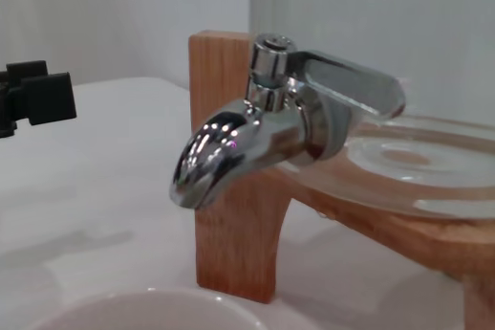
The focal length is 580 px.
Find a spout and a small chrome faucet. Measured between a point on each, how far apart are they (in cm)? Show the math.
Spout: at (245, 140), depth ≈ 19.1 cm
Small chrome faucet: at (300, 109), depth ≈ 20.0 cm
Offset in the image plane ≈ 2.2 cm
Depth offset = 20.0 - 19.1 = 0.9 cm
Distance = sqrt(offset in the image plane^2 + depth offset^2) = sqrt(2.2^2 + 0.9^2) = 2.4 cm
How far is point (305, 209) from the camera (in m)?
0.431
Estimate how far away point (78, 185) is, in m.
0.453
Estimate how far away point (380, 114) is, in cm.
15.3
